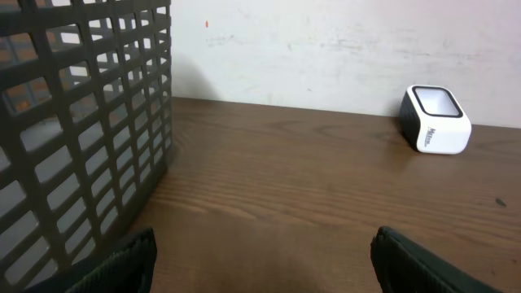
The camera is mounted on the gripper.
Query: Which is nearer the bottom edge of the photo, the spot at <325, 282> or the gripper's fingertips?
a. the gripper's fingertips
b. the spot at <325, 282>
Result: b
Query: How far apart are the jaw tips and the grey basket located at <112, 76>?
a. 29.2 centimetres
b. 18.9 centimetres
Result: b
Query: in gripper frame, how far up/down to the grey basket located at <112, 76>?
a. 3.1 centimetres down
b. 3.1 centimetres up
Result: b
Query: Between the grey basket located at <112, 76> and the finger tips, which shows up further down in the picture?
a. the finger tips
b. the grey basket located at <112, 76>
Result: a
